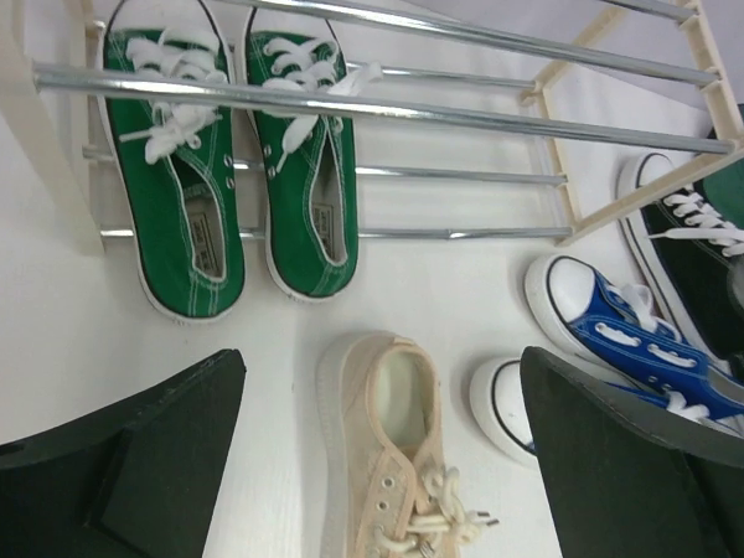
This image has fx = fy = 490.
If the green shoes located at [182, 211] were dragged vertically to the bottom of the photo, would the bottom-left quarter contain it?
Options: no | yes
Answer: yes
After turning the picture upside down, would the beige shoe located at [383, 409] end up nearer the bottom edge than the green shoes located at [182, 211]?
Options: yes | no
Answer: no
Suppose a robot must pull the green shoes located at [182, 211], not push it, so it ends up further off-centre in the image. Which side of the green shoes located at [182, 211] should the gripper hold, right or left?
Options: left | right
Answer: left
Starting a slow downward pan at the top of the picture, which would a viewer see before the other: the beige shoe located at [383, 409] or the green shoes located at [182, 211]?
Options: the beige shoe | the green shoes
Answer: the green shoes
